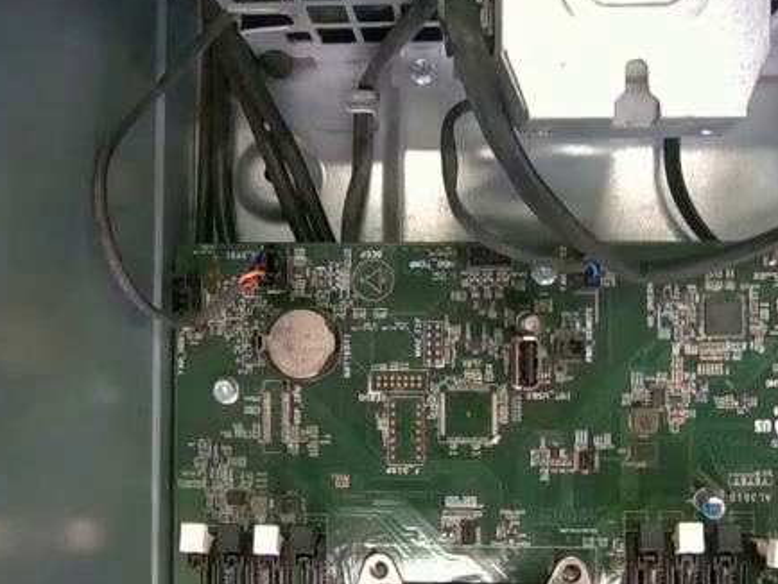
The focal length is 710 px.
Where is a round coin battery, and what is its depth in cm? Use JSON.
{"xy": [300, 341], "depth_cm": 20.6}
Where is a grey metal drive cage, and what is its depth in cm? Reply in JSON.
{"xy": [633, 8], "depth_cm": 12.7}
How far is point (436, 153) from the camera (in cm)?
22.5
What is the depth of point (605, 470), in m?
0.207
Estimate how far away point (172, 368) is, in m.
0.214
